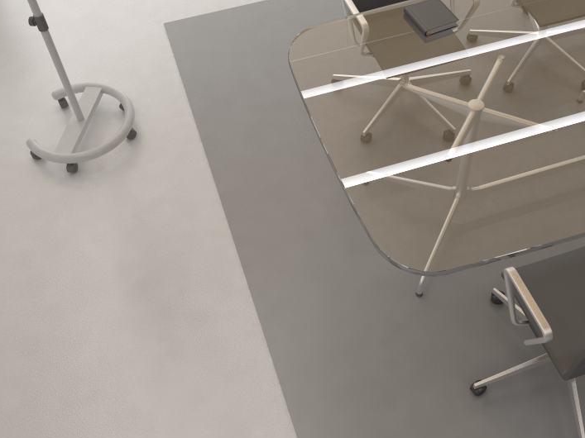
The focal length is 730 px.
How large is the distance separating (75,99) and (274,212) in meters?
1.13

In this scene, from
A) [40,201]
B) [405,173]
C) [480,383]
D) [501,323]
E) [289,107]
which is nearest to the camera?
[405,173]

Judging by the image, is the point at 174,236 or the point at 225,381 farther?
the point at 174,236

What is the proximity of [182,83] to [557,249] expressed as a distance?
212cm

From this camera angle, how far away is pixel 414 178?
8.33 feet

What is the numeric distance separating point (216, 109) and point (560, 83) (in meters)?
1.79

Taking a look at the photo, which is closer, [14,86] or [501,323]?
[501,323]

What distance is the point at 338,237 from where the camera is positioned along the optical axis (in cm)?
330

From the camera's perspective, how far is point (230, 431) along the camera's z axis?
110 inches

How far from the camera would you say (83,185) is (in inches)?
141

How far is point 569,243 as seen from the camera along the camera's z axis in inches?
126

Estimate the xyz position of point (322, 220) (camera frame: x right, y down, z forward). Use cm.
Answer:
(14, 1, 336)

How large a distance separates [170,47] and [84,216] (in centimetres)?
123

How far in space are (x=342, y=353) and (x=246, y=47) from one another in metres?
1.97

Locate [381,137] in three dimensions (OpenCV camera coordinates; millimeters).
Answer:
(327, -298, 2669)

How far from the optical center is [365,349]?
295 centimetres

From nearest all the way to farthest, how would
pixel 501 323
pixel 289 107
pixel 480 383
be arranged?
pixel 480 383 → pixel 501 323 → pixel 289 107

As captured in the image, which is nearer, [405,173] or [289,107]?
[405,173]

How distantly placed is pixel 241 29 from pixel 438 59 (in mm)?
1655

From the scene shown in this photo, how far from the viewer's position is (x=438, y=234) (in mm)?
2389

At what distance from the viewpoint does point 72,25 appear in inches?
172

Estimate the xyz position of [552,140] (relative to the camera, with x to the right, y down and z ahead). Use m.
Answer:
(0.94, -0.28, 2.60)

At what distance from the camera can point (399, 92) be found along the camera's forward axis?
2806 millimetres
